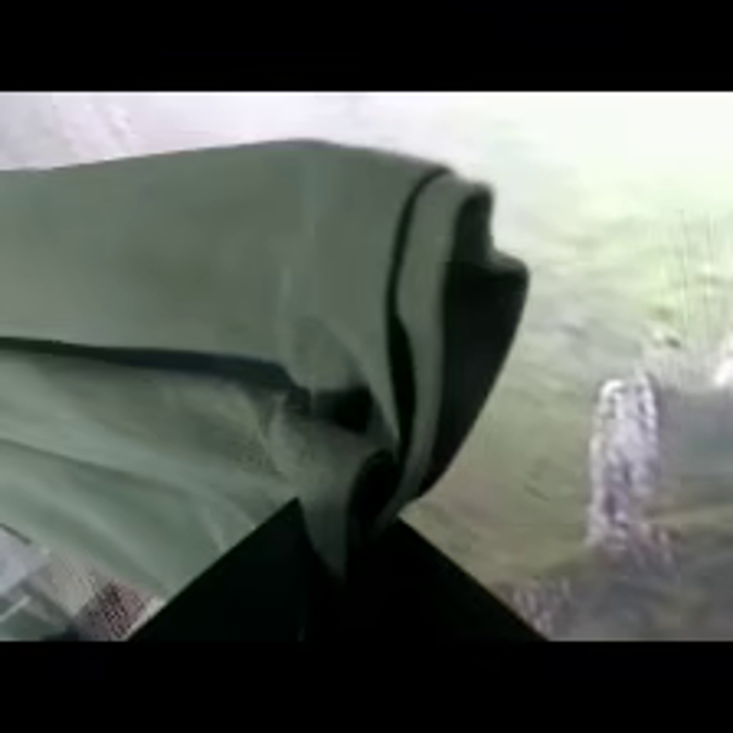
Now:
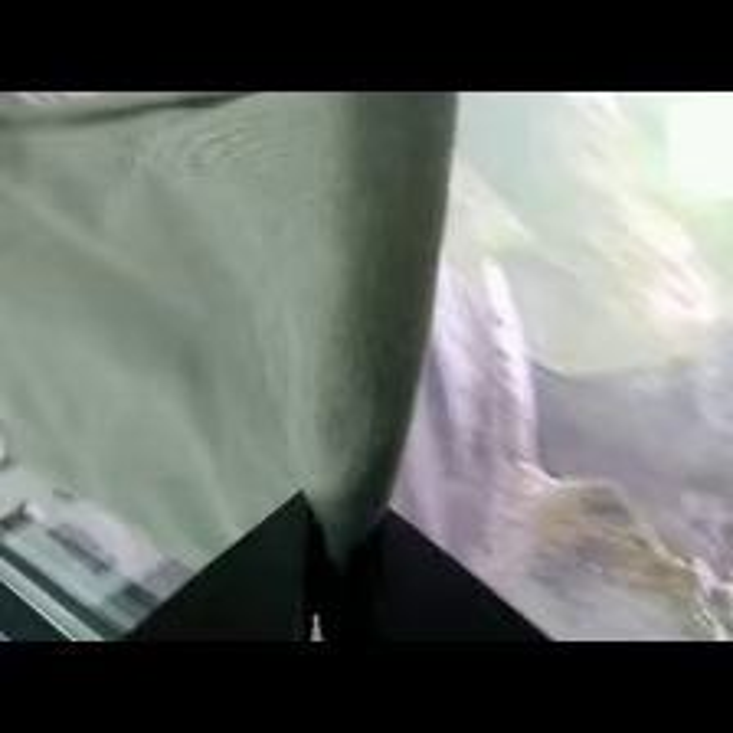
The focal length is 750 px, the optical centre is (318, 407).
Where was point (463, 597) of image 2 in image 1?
on the gripper
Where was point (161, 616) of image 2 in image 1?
on the gripper
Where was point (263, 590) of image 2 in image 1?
on the gripper
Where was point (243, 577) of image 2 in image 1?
on the gripper
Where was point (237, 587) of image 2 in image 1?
on the gripper
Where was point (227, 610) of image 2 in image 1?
on the gripper
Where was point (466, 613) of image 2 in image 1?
on the gripper
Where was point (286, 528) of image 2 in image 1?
on the gripper
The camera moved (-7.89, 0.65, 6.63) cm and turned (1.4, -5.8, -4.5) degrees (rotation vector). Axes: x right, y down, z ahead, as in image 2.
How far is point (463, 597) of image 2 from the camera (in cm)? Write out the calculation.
In image 1: it moves with the camera, so can't triangulate
Estimated depth ≈ 11.0 cm
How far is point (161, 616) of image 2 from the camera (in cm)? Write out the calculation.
In image 1: it moves with the camera, so can't triangulate
Estimated depth ≈ 10.5 cm
